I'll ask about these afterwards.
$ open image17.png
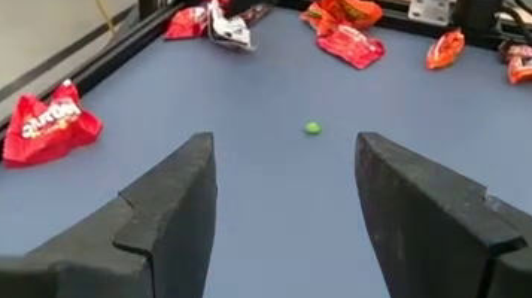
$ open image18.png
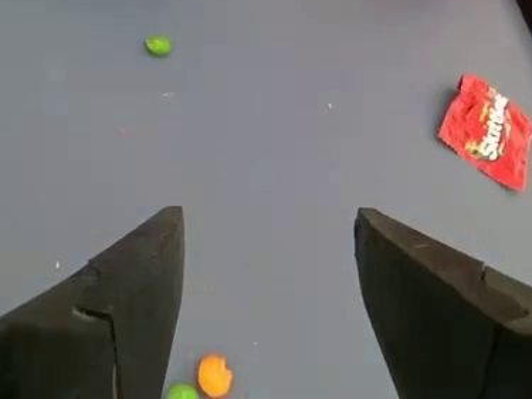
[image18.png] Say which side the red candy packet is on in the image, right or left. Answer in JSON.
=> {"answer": "right"}
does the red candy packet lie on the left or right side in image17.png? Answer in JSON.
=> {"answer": "left"}
